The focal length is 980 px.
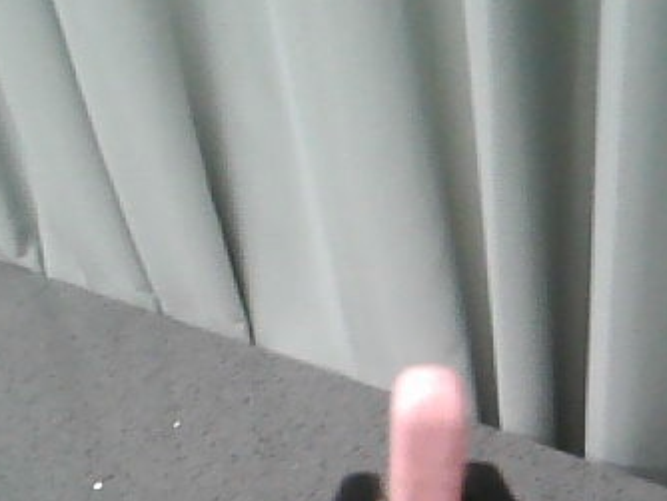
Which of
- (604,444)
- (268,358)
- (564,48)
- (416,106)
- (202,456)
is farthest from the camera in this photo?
(268,358)

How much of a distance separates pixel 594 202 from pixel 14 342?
1.580ft

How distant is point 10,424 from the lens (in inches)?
28.30

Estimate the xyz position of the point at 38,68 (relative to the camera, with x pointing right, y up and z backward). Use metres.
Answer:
(-0.210, 0.130, -0.733)

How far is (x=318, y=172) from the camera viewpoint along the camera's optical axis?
636 millimetres

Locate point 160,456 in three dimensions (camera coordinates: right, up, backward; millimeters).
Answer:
(-115, -138, -671)

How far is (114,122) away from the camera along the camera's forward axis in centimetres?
70.3

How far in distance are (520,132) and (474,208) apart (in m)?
0.07

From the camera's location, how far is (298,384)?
0.72 m

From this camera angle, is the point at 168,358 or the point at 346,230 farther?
the point at 168,358

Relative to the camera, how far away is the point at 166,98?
0.69m

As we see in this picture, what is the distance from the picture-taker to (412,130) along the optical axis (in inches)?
22.94

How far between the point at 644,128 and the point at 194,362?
39.7 cm

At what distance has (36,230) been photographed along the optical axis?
0.89 meters

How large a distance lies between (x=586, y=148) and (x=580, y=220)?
0.153ft

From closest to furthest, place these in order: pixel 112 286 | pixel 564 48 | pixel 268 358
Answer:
pixel 564 48 → pixel 268 358 → pixel 112 286

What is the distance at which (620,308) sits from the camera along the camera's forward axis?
56.7 centimetres

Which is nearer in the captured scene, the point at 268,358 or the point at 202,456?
the point at 202,456

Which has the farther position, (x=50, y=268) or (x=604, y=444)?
(x=50, y=268)

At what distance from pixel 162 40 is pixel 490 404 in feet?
1.08

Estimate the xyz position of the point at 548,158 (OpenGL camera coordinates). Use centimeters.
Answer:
(12.5, 5.3, -56.4)

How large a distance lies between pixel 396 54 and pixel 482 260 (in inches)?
5.67

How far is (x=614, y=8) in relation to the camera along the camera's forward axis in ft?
1.58
